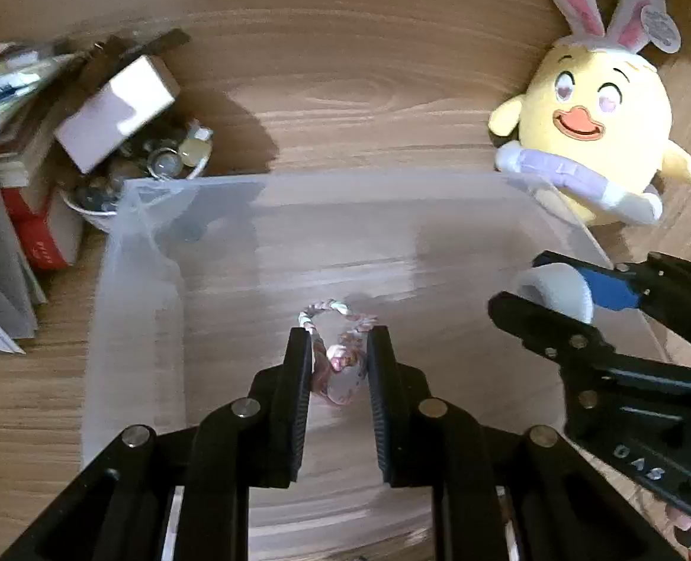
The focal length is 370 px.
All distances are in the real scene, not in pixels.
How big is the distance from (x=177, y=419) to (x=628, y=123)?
1.206 feet

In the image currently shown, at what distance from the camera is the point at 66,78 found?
0.430 feet

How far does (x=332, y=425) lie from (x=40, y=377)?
6.94 inches

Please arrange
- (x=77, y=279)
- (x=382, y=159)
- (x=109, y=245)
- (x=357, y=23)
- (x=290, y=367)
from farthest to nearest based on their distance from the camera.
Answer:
1. (x=382, y=159)
2. (x=357, y=23)
3. (x=77, y=279)
4. (x=109, y=245)
5. (x=290, y=367)

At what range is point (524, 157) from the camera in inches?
10.63

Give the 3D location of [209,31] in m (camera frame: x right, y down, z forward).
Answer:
(-0.096, -0.172, 0.198)

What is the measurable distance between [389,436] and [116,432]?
0.296 ft

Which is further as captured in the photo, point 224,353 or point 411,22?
point 411,22

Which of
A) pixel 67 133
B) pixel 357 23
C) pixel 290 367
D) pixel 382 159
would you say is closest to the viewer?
pixel 290 367

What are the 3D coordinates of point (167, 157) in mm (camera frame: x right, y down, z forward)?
(-110, -74, 196)

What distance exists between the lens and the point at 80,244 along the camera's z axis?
214mm

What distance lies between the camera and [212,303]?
20.9 centimetres

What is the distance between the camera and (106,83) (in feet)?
0.47

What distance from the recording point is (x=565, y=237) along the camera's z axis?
0.20m

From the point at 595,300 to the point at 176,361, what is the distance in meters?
0.22

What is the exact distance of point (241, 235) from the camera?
0.20 metres

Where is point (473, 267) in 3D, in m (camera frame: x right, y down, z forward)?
(0.094, -0.008, 0.257)

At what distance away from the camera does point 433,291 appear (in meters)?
0.24

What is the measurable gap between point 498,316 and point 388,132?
0.23 m

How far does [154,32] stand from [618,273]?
314 mm

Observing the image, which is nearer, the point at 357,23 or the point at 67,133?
the point at 67,133

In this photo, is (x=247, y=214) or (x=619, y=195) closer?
(x=247, y=214)

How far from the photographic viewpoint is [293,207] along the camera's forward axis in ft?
0.61
